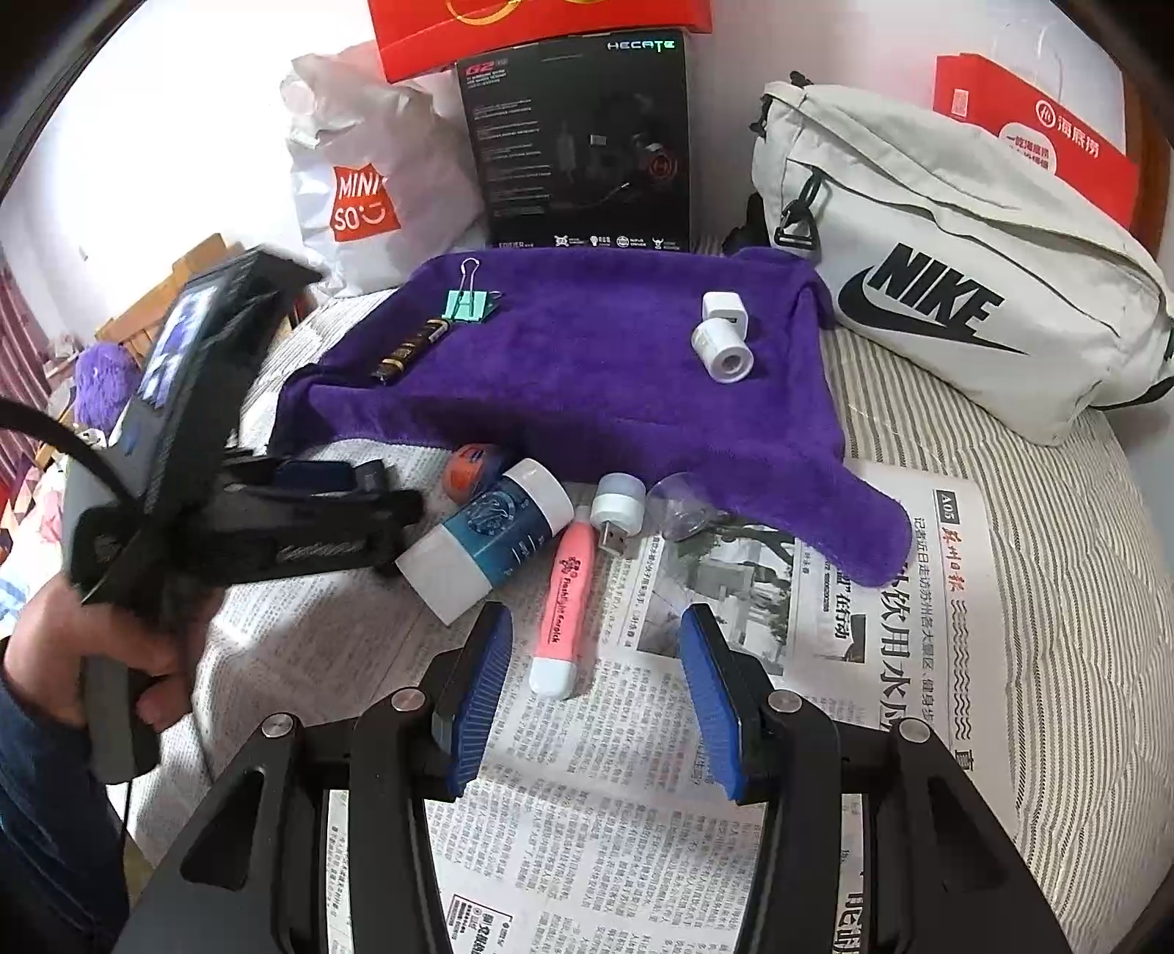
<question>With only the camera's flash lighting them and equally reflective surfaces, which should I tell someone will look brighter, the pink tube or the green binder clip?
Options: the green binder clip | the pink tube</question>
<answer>the pink tube</answer>
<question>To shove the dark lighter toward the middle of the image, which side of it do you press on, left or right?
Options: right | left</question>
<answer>left</answer>
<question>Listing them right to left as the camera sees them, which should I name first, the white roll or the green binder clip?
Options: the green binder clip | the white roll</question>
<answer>the white roll</answer>
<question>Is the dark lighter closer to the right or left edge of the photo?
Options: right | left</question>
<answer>left</answer>
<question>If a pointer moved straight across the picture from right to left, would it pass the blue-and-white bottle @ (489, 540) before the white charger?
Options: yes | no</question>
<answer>no</answer>
